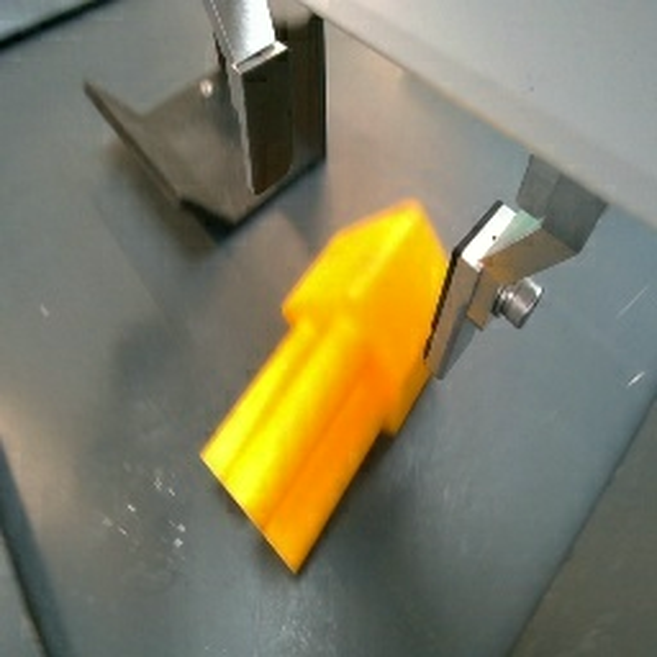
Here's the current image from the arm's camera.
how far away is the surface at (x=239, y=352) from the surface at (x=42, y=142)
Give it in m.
0.217 metres

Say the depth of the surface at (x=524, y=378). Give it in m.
0.194 metres

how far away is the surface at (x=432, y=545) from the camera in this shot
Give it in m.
0.162 metres

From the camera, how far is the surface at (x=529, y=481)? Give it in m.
0.172 metres

